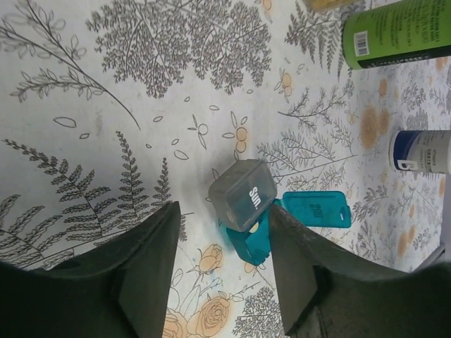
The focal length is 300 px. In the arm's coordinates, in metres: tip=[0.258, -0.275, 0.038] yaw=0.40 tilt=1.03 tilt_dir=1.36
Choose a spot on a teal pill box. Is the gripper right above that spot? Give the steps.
Teal pill box: pixel (252, 243)
Where the gripper would land: (185, 201)
Offset right in the image ≈ 0.033 m
Offset up in the image ≈ -0.027 m
Image right, in the arm's axes = (cos(yaw), sin(yaw)) = (cos(0.40), sin(0.40)) = (0.921, 0.389)
Image up, in the arm's axes = (-sin(yaw), cos(yaw)) = (-0.389, 0.921)
Move = offset right × image right + offset up × image up = 0.033 × (0.921, 0.389) + (-0.027) × (-0.389, 0.921) = (0.041, -0.012) m
Target = tip + move = (0.258, -0.275) + (0.041, -0.012) = (0.299, -0.287) m
Distance to move = √(0.041² + (-0.012)²) = 0.043 m
Lined up (within 0.02 m)? 0.043 ≥ 0.02, so no
